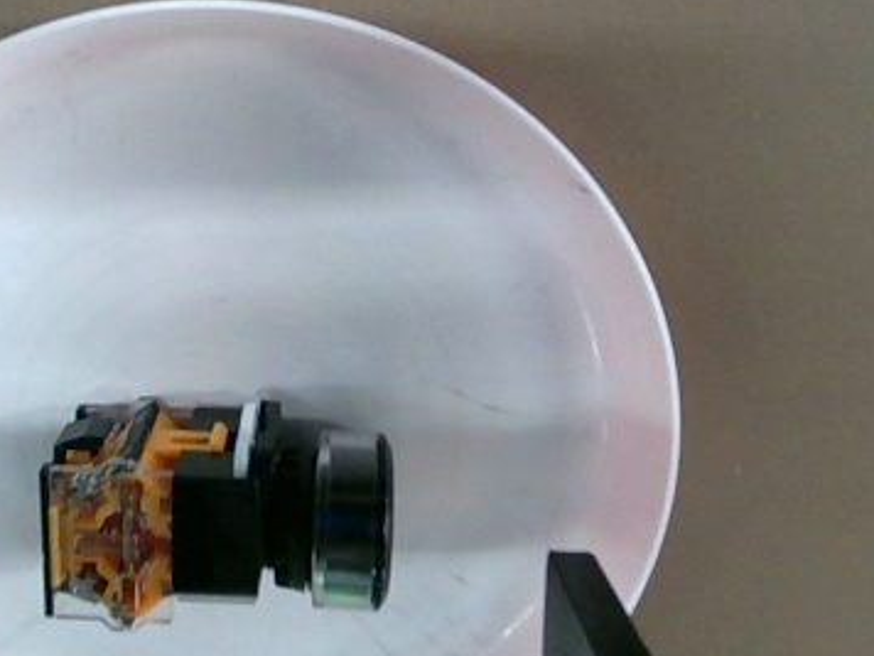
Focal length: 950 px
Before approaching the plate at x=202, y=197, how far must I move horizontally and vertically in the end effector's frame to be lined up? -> left: 16 mm, then up: 62 mm
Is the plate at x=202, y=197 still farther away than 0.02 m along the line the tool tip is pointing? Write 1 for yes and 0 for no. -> 1
